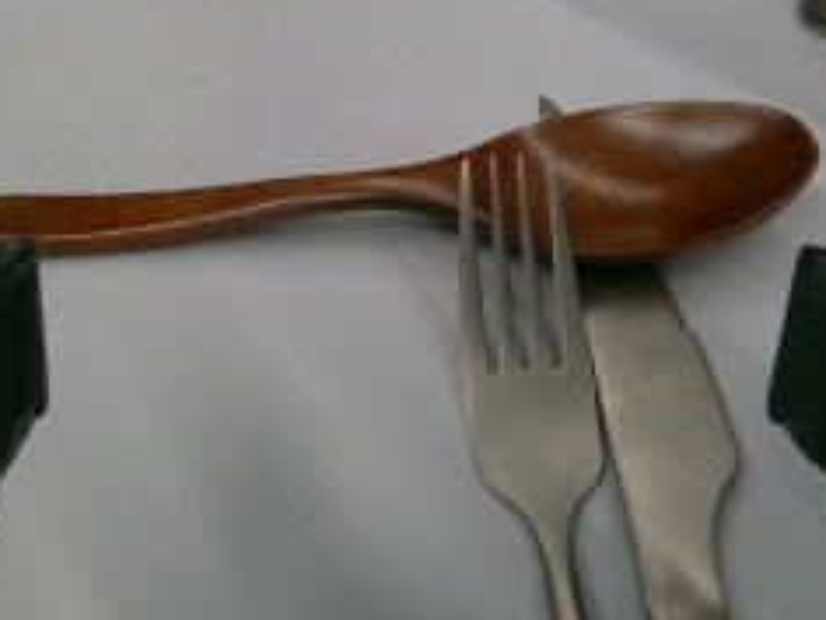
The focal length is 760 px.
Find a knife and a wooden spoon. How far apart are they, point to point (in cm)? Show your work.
Knife: pixel (670, 439), depth ~ 13.1 cm
Wooden spoon: pixel (677, 169), depth ~ 14.5 cm
Offset in the image plane ~ 4.8 cm
Depth offset = 14.5 - 13.1 = 1.4 cm
Distance = sqrt(offset in the image plane**2 + depth offset**2) = sqrt(4.8**2 + 1.4**2) = 5.0 cm
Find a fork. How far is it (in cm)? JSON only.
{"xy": [526, 387], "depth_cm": 14.0}
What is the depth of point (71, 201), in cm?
18.1
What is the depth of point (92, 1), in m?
0.25
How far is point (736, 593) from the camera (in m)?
0.12
